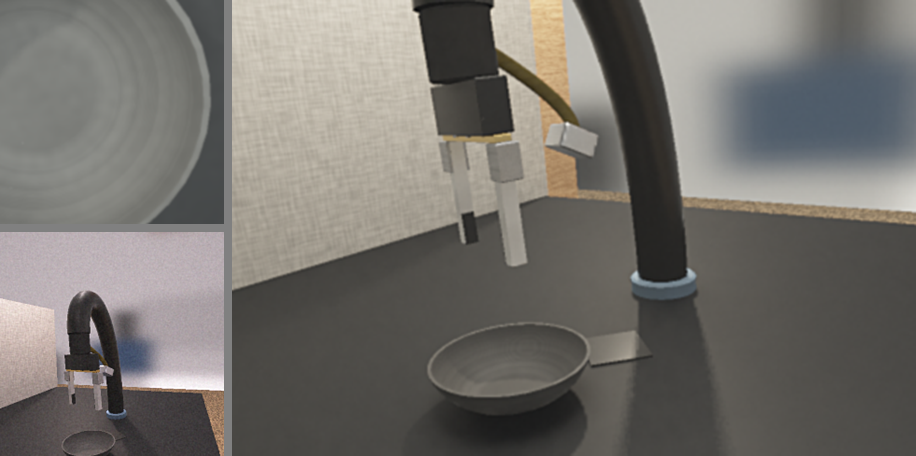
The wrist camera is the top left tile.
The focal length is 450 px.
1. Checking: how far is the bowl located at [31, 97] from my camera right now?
Approximately 233 mm.
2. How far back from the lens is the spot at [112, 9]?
The spot at [112, 9] sits about 212 mm away.
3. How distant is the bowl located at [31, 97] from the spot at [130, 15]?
Around 65 mm.
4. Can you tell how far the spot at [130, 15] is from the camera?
Maybe 212 mm.
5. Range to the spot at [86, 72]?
Maybe 233 mm.
